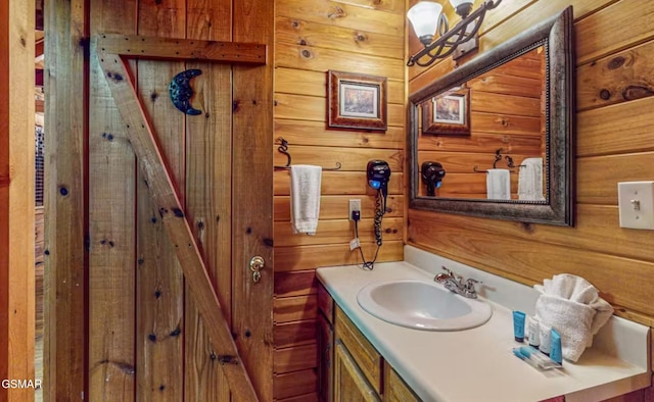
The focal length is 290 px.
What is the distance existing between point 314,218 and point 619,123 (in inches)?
43.1

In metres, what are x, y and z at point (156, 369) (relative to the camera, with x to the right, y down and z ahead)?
(-0.65, 0.65, 1.11)

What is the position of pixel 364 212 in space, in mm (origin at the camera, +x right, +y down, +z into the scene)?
(210, 66, 1619)

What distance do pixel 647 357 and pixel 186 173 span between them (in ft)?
4.72

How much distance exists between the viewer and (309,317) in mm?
1557

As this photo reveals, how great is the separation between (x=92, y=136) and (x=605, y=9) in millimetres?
1638

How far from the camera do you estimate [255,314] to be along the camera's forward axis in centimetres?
118

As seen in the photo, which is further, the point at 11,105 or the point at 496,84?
the point at 496,84

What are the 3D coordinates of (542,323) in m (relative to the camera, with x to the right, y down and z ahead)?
(0.55, 0.32, 0.74)

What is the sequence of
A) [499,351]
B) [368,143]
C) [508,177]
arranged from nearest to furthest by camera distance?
[499,351] → [508,177] → [368,143]

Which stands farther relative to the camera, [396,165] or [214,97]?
[396,165]

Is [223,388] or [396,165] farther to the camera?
[396,165]

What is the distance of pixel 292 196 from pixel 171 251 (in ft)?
1.84

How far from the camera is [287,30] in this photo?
1480 mm

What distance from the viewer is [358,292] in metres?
1.19

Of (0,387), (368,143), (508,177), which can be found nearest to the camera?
(0,387)

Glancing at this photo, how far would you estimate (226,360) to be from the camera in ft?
3.76

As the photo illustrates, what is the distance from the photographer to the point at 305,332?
155 centimetres

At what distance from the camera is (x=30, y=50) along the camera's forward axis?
1.69 ft

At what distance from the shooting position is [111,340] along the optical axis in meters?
1.08

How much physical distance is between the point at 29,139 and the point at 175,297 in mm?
768

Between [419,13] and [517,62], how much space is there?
1.78 ft

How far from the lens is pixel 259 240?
1.16 metres
